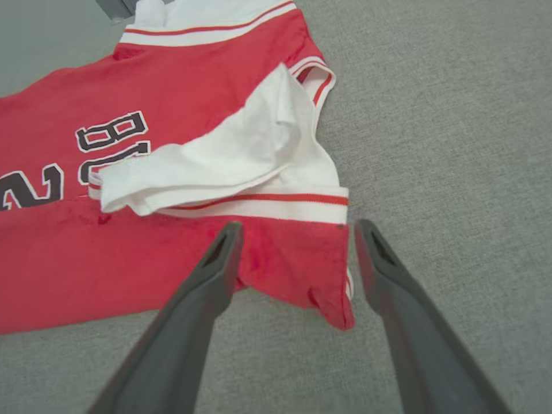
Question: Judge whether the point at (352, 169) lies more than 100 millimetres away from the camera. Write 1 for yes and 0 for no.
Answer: 1

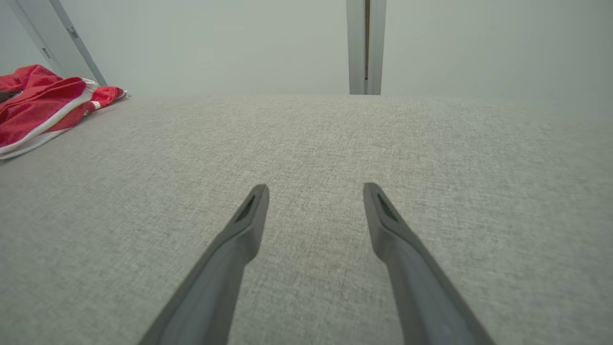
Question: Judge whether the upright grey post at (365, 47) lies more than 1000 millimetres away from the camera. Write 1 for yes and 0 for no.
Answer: 0

